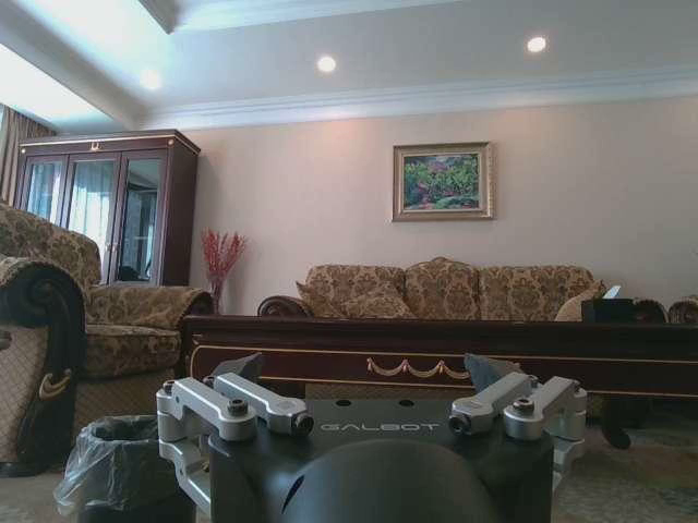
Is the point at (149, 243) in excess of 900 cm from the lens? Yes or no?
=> No.
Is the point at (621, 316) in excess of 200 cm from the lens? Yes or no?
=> No.
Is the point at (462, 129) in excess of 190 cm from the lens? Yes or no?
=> Yes.
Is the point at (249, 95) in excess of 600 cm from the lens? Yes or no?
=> No.
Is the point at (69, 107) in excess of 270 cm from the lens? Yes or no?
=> Yes.
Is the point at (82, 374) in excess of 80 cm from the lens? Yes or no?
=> Yes.
